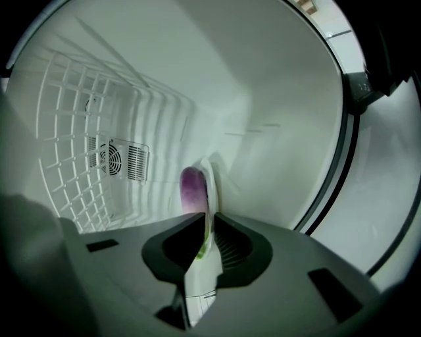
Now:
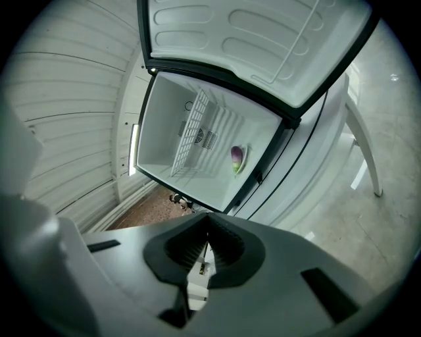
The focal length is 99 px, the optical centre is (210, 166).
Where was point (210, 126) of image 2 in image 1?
[130, 134]
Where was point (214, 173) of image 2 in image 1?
[166, 217]
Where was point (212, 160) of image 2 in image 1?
[155, 199]
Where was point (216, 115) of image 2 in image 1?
[136, 110]
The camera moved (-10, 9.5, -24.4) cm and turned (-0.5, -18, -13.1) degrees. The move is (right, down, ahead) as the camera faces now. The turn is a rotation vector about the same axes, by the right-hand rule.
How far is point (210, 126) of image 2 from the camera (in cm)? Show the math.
In image 1: (130, 134)
Lens distortion: too large to triangulate
Estimated depth ≈ 47.7 cm
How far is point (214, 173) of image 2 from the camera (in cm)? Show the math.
In image 1: (166, 217)
Lens distortion: too large to triangulate
Estimated depth ≈ 56.2 cm
